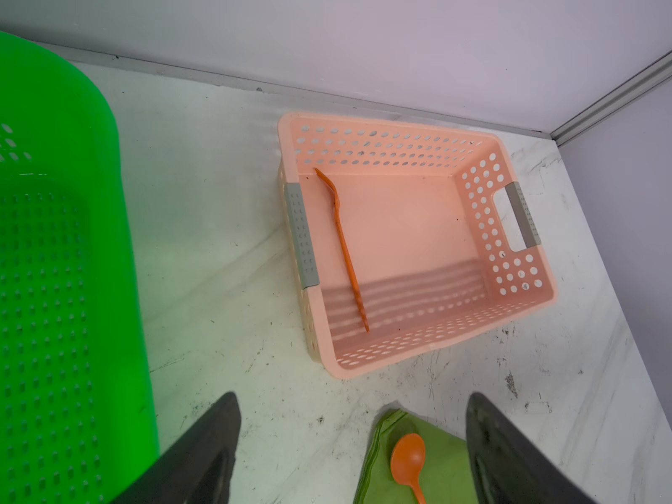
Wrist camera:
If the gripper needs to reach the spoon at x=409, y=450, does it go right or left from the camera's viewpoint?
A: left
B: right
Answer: B
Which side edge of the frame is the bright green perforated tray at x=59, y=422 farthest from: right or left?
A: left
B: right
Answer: B
